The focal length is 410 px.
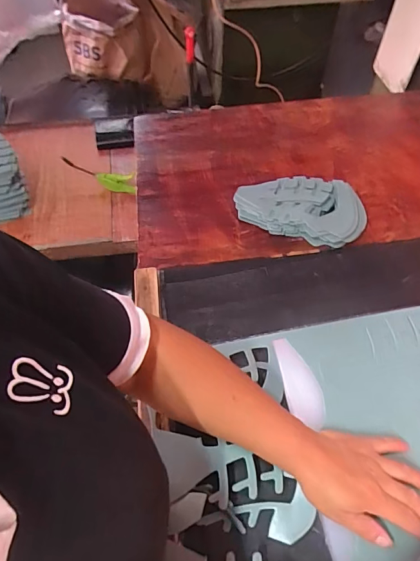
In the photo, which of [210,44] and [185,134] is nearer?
[185,134]

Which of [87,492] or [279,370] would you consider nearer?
[87,492]

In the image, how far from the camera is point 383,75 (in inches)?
38.54

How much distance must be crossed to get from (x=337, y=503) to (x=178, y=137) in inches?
27.86

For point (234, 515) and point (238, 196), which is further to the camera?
point (238, 196)

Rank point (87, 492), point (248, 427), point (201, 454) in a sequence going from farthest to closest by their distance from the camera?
point (201, 454), point (248, 427), point (87, 492)

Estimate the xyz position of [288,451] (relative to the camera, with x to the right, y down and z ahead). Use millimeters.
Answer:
(76, 165, 397)

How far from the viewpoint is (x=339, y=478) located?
39.4 centimetres

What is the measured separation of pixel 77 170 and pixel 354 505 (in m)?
0.939

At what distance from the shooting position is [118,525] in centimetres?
24.0

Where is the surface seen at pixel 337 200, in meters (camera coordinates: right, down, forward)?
(0.213, -0.133, 0.687)

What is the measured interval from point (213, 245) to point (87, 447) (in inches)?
17.89

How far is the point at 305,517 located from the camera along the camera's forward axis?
1.401ft

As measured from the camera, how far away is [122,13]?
83.98 inches

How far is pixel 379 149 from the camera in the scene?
792 millimetres

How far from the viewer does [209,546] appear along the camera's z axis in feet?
1.377

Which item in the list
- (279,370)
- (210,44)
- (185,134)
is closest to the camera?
(279,370)

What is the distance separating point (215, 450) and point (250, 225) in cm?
36.9

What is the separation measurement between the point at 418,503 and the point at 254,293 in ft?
1.025

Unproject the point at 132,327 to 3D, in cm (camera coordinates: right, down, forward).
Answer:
(-6.8, 4.2, 36.1)

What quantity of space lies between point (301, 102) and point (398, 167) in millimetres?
265

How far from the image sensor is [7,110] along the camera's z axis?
2.091 metres

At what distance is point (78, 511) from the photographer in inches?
8.74
